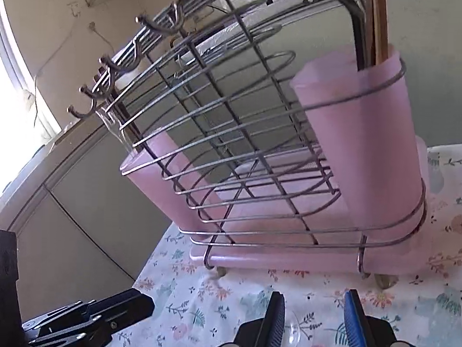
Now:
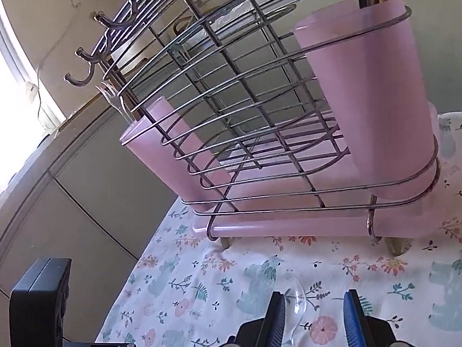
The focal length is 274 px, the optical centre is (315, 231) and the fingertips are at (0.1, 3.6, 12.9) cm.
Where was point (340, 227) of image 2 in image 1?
[332, 263]
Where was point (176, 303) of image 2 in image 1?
[174, 328]
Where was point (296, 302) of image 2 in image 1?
[290, 332]
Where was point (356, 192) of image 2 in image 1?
[348, 233]
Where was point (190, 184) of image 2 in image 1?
[189, 216]
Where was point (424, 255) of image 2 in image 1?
[410, 288]
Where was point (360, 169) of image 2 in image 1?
[352, 212]
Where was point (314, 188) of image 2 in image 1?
[308, 228]
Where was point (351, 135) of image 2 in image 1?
[344, 184]
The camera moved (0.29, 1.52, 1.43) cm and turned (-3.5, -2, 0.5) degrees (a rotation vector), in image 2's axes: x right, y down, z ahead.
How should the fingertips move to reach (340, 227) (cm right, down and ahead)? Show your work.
In image 1: (332, 263)
Lens distortion: small
Without the rotation = (332, 263) rotated by (3.5, 2, -0.5) degrees = (342, 246)
Disparity in y = 246 - 227 = 19 px
Pixels from centre = 246 - 231 = 15 px
Depth = (focal length * move down - pixels from centre * move ahead) / disparity = (274 * 1.52 - 15 * 1.43) / 19 = (416.48 - 21.45) / 19 = 395.03 / 19 = 20.8 cm
Right of the camera = (x - centre x) * depth / focal length = (340 - 315) * 20.8 / 274 = 1.9 cm
Down from the camera = (y - centre y) * depth / focal length = (227 - 231) * 20.8 / 274 = -0.3 cm
Offset = (right, down, depth) - fingertips = (1.9, -0.3, 20.8) - (0.1, 3.6, 12.9) = (1.8, -3.9, 7.9) cm
Between the fingers? no
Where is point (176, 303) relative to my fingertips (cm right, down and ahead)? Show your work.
In image 1: (174, 328)
Lens distortion: too large to triangulate
Depth ≈ 26.6 cm
Right of the camera ≈ -15.3 cm
Down from the camera ≈ 8.0 cm
Offset = (right, down, depth) - fingertips = (-15.3, 8.0, 26.6) - (0.1, 3.6, 12.9) = (-15.4, 4.4, 13.7) cm
Between the fingers? no
